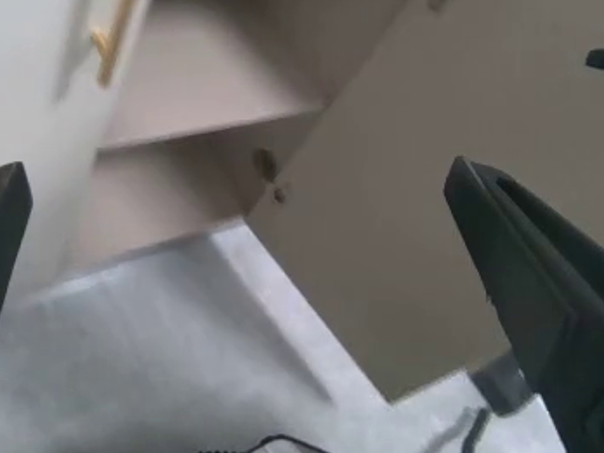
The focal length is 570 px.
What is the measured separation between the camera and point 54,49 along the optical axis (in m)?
0.372

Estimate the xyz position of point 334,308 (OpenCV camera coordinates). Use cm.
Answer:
(4.6, 12.9, 93.2)

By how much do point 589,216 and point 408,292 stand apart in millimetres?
258

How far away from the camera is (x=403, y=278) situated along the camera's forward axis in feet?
2.718

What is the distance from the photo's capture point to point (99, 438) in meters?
0.764

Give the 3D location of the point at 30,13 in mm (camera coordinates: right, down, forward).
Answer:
(-173, -137, 332)

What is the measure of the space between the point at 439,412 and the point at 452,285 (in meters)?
0.477

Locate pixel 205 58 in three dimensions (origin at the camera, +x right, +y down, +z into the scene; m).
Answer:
(-0.126, -0.220, 0.722)

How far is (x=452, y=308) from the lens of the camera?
2.614 ft

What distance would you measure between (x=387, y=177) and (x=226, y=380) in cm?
41.1

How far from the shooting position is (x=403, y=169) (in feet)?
2.519

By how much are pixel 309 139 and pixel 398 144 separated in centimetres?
13.7

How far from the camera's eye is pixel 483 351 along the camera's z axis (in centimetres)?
78.7

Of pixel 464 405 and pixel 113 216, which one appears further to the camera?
pixel 464 405

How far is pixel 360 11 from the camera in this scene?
719 mm

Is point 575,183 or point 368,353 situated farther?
point 368,353

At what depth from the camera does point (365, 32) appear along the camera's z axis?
723mm

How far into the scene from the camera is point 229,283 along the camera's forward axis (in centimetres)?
100.4

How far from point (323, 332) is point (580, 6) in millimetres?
663

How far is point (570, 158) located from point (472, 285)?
0.197 metres
